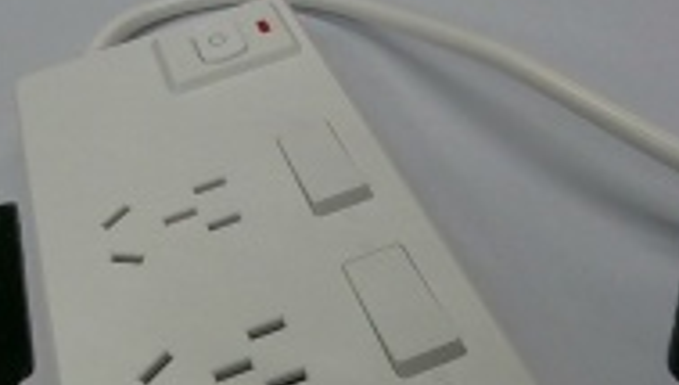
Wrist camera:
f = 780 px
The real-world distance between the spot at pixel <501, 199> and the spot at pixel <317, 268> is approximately 6.4cm.
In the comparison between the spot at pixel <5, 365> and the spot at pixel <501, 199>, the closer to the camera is the spot at pixel <5, 365>.
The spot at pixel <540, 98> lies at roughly 23.0cm from the camera.
